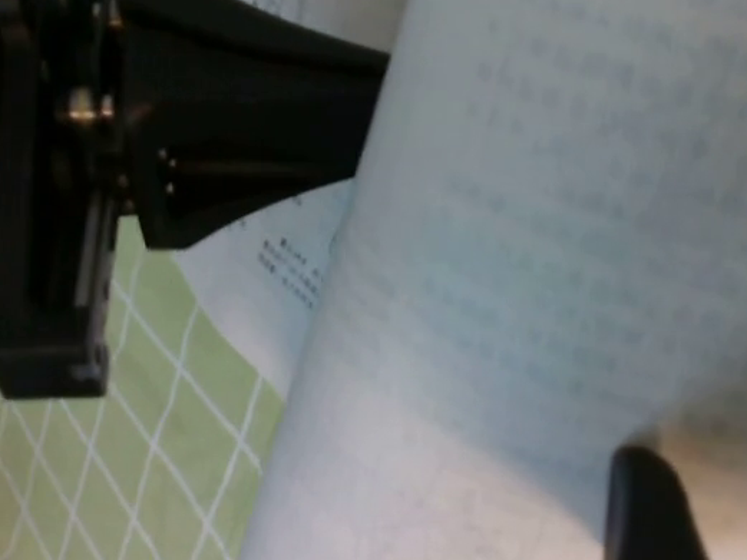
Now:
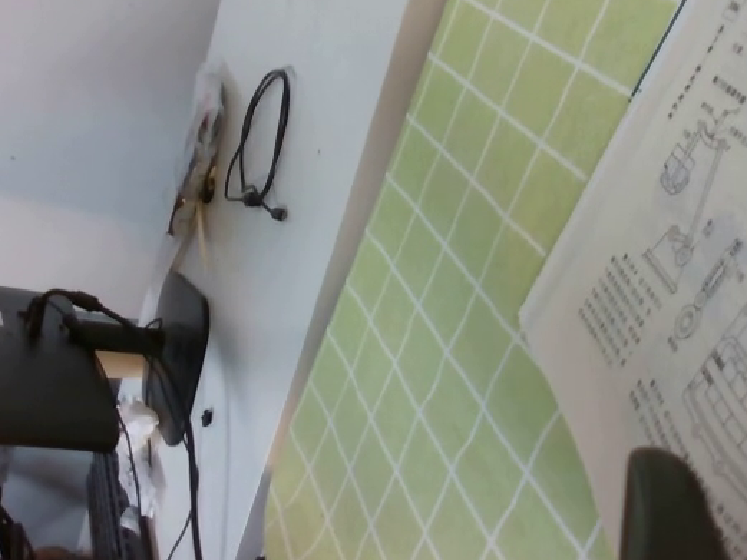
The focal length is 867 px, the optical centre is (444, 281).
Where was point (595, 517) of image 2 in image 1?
[240, 395]
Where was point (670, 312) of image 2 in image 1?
hidden
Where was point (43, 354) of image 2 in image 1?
out of view
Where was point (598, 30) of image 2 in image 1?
out of view
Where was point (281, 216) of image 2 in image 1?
out of view
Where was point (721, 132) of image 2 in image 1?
out of view
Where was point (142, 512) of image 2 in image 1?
out of view
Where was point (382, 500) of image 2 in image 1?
[35, 420]
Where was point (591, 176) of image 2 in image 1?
hidden
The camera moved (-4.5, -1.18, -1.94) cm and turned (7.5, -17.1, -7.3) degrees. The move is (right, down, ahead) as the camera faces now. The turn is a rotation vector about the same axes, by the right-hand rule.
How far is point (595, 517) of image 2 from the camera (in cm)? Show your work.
Same point in image 1: (240, 395)
Lens distortion: small
With the camera's turn undone = (240, 395) rotated by (-7.5, 17.1, 7.3) degrees = (480, 498)
Disparity in x = 480 − 595 = -115 px
Pixels from centre = 480 − 444 = 36 px
Depth = (focal length × move right − pixels from centre × move ahead) ÷ disparity = (867 × (-4.5) − 36 × (-1.94)) ÷ (-115) = (-3901.5 − (-69.84)) ÷ (-115) = -3831.66 ÷ (-115) = 33.3 cm
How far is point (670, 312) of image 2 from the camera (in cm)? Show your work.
Same point in image 1: hidden, so can't triangulate
Depth ≈ 30.4 cm
